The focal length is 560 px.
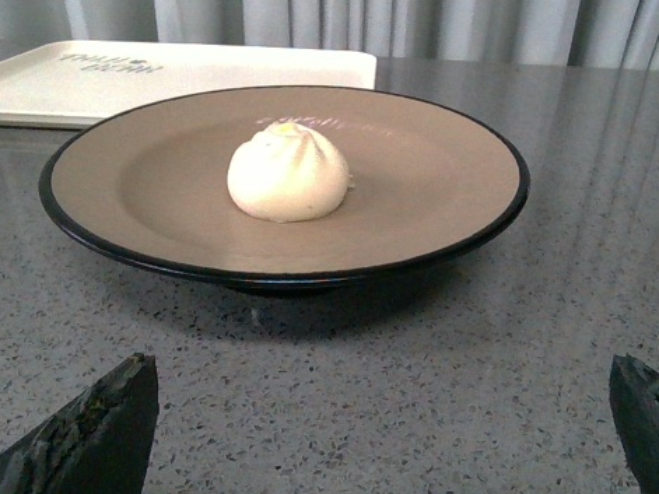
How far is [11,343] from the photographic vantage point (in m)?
0.220

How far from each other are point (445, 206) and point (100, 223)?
14.6 cm

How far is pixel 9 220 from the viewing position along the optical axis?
30.9 centimetres

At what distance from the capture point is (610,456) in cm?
17.8

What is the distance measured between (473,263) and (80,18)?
0.643 meters

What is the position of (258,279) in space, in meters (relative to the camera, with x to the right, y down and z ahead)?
(-0.023, 0.010, 0.179)

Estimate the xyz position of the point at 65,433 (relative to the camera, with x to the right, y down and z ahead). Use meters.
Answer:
(-0.036, 0.026, 0.076)

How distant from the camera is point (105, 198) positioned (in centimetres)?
24.1

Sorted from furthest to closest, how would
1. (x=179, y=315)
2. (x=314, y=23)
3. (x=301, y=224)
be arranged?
(x=314, y=23)
(x=301, y=224)
(x=179, y=315)

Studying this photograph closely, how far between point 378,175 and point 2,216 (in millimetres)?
214

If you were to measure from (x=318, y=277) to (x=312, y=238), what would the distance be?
2.94 inches

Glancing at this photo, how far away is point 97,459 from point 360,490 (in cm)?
10.5

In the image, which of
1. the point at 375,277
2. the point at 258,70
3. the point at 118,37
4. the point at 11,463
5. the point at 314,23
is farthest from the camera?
the point at 118,37

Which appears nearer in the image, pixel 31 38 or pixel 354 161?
pixel 354 161

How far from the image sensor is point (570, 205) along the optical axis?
338mm

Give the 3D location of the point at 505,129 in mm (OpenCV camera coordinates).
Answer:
(146, -97, 460)

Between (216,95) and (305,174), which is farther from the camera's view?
(216,95)

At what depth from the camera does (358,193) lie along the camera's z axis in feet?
0.972

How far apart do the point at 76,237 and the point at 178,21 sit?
55.7cm

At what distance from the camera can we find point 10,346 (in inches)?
8.58

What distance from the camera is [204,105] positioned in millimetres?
338

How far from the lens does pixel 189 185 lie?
0.298m

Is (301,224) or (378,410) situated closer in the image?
(378,410)
